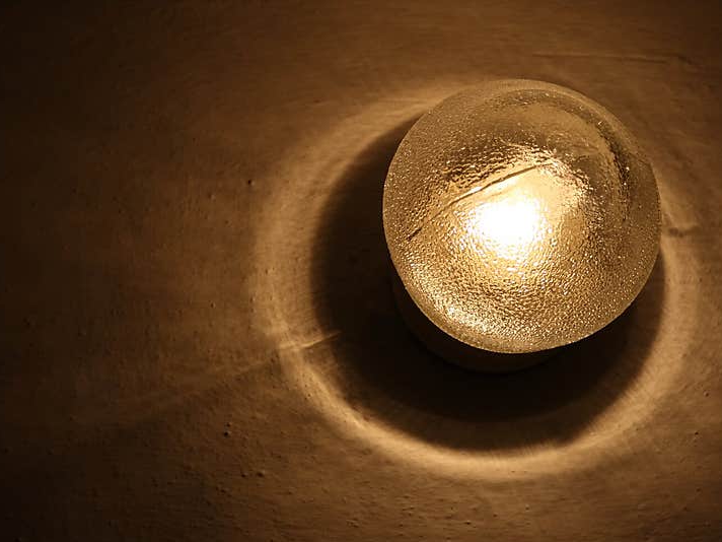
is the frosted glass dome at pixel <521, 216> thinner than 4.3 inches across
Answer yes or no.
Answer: No.
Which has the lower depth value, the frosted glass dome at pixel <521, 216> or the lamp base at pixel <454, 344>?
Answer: The frosted glass dome.
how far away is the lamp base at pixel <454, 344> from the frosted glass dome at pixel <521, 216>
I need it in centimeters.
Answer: Approx. 15.0 centimeters.
